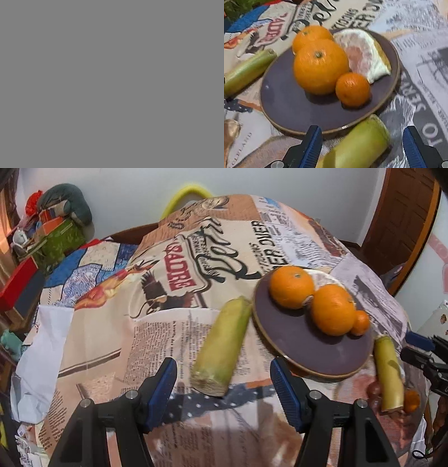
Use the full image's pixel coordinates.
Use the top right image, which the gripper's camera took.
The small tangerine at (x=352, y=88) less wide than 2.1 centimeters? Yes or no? No
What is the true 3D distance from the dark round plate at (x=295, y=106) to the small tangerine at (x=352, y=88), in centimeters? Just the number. 8.5
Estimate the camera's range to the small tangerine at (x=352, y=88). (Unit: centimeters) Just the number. 18.3
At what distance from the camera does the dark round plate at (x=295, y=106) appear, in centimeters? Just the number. 21.9
